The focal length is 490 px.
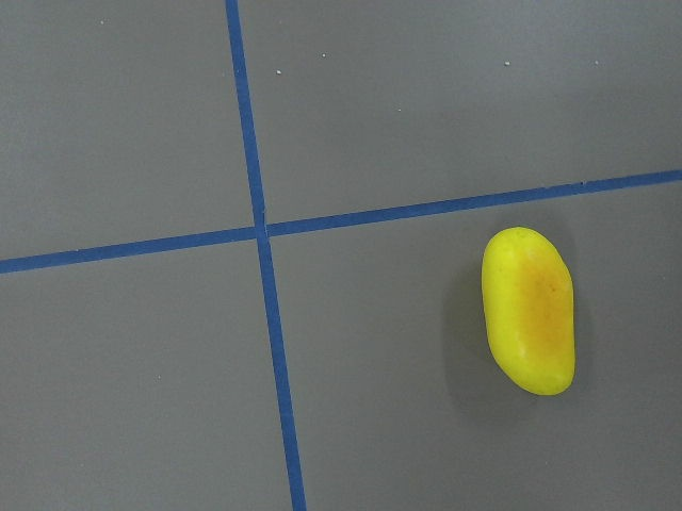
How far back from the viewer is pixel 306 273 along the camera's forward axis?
38.9 cm

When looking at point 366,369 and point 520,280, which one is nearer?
point 520,280

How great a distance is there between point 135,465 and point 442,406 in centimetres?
23.5

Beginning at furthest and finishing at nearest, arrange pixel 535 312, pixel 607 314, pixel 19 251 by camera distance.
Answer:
1. pixel 607 314
2. pixel 19 251
3. pixel 535 312

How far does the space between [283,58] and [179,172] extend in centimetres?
12.7

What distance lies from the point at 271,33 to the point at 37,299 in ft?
0.91

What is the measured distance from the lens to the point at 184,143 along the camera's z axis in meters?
0.39

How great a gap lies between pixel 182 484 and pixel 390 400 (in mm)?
167

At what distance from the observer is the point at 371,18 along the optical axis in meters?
0.41

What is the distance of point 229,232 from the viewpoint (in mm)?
387

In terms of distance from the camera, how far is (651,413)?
397 millimetres

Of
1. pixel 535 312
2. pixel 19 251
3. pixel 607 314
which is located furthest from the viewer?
pixel 607 314

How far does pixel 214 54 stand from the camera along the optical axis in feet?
1.32

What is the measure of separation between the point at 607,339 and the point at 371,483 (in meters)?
0.22

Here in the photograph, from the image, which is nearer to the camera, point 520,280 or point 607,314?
point 520,280

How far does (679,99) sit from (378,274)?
1.003 ft

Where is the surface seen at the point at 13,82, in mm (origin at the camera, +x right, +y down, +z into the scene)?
(-258, -138, 387)

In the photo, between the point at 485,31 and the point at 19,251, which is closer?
the point at 19,251

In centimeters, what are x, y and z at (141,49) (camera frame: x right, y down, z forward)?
(-16.1, -16.8, 39.7)

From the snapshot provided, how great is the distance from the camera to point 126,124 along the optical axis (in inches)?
15.35

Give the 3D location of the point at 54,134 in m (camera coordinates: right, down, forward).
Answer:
(-0.223, -0.096, 0.385)

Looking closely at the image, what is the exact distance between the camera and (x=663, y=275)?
1.342ft

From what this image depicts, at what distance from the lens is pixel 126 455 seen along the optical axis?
1.196 feet
